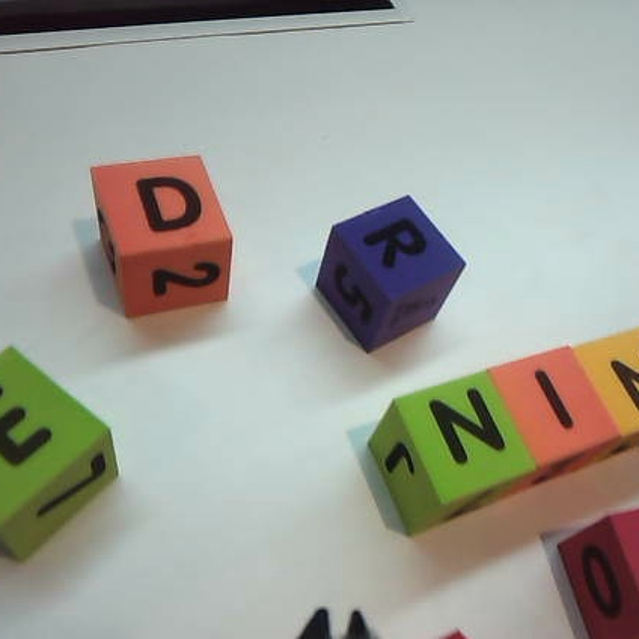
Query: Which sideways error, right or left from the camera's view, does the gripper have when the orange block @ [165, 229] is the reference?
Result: right
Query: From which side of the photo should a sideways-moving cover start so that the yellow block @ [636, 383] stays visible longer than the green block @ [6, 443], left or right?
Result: left
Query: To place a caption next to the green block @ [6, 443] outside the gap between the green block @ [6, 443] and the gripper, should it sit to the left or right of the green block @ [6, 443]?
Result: left
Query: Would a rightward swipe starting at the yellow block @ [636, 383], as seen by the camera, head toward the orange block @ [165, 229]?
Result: no
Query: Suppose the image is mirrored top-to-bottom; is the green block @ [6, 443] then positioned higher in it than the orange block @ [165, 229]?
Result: yes
